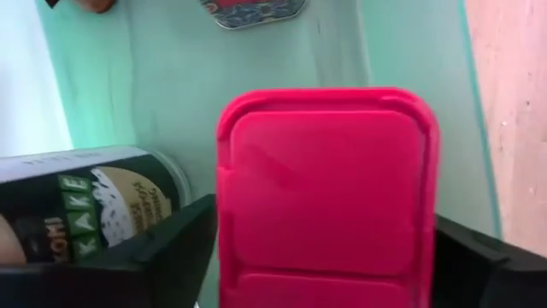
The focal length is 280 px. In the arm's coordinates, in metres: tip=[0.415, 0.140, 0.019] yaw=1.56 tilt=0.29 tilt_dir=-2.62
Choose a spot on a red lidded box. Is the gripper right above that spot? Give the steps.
Red lidded box: at (325, 171)
Where the gripper would land: (301, 205)
Offset right in the picture ≈ 0.008 m
Offset up in the picture ≈ 0.019 m
Picture right, in the arm's axes = (cos(yaw), sin(yaw)) = (cos(1.56), sin(1.56)) = (0.011, 1.000)
Picture up, in the arm's axes = (-sin(yaw), cos(yaw)) = (-1.000, 0.011)
Move = offset right × picture right + offset up × picture up = 0.008 × (0.011, 1.000) + 0.019 × (-1.000, 0.011) = (-0.019, 0.008) m
New position = tip + move = (0.415, 0.140) + (-0.019, 0.008) = (0.396, 0.148) m
Length of the move = √((-0.019)² + 0.008²) = 0.021 m
Lined up (within 0.02 m)? 0.021 ≥ 0.02, so no
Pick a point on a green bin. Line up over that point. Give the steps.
Green bin: at (282, 59)
Where the gripper would land: (301, 205)
Offset right in the picture ≈ -0.013 m
Offset up in the picture ≈ 0.064 m
Picture right, in the arm's axes = (cos(yaw), sin(yaw)) = (cos(1.56), sin(1.56)) = (0.011, 1.000)
Picture up, in the arm's axes = (-sin(yaw), cos(yaw)) = (-1.000, 0.011)
Move = offset right × picture right + offset up × picture up = -0.013 × (0.011, 1.000) + 0.064 × (-1.000, 0.011) = (-0.064, -0.012) m
New position = tip + move = (0.415, 0.140) + (-0.064, -0.012) = (0.351, 0.128) m
Length of the move = √((-0.064)² + (-0.012)²) = 0.065 m
Already lined up (within 0.02 m)? 0.065 ≥ 0.02, so no
